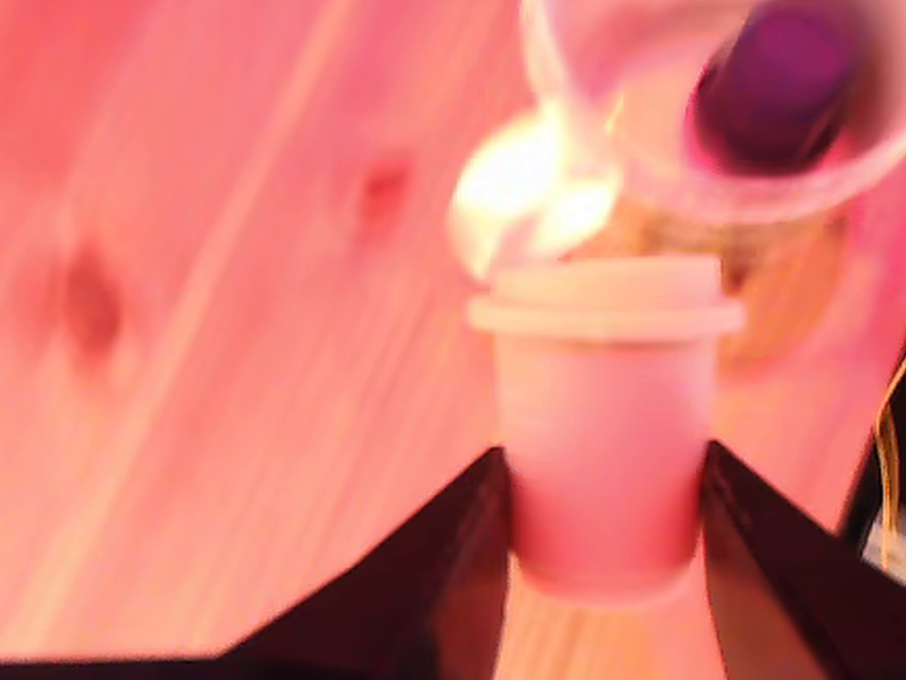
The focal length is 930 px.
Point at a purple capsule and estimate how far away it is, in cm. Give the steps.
Pixel: (771, 96)
Edges: (724, 161), (848, 5)
Size in the image = √((848 − 724)² + (161 − 5)²) = 199 px
Physical size ≈ 4.8 cm
Depth = focal length × physical size ÷ size in the image = 930 × 4.8 ÷ 199 = 22.4 cm
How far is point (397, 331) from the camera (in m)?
0.248
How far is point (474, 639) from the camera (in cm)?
10.2
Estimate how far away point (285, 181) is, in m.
0.259
